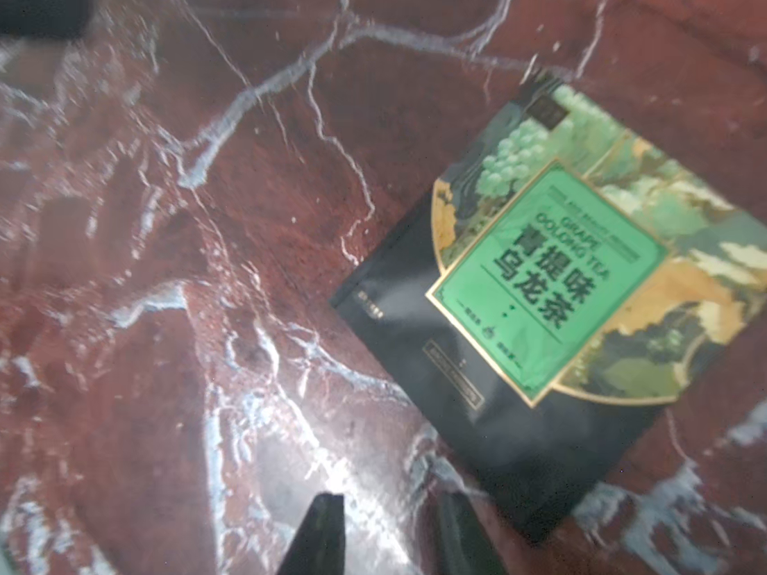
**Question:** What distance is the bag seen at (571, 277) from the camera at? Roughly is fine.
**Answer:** 122 mm.

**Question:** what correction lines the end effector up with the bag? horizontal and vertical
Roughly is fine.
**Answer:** Right 48 mm, up 27 mm.

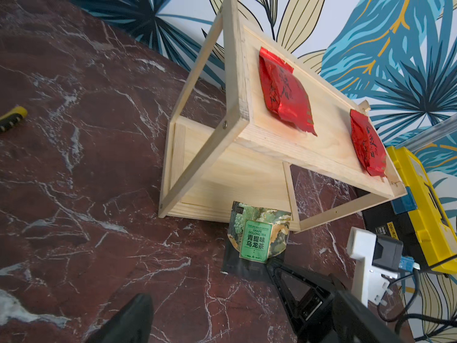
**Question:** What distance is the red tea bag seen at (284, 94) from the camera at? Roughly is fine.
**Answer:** 207 mm.

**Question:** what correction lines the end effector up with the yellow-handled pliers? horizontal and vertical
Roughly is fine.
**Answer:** Left 281 mm, up 37 mm.

